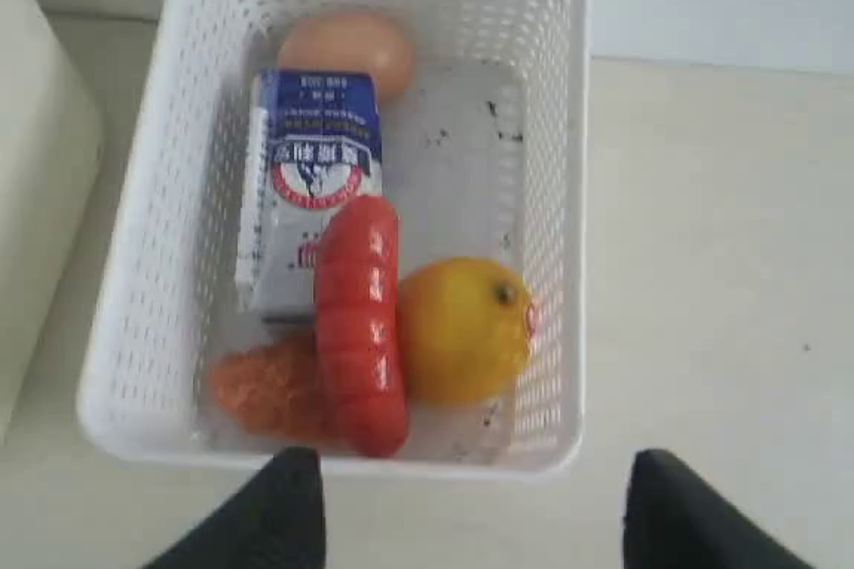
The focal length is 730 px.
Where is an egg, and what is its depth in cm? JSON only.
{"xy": [345, 48], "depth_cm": 30.1}
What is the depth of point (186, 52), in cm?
25.4
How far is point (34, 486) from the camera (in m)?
0.282
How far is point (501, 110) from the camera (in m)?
0.338
